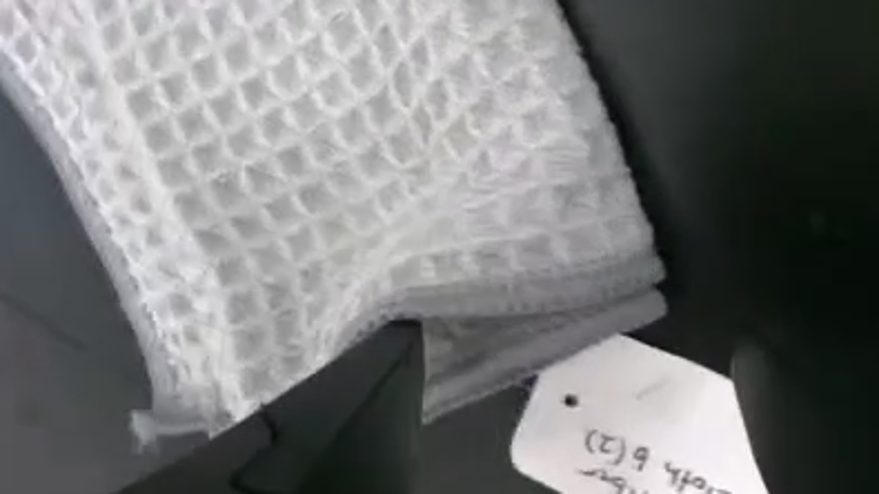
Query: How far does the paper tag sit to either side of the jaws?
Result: Right: 1.4 cm
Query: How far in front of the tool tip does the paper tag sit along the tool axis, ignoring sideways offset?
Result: 1.8 cm
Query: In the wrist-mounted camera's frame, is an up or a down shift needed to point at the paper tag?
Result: Down
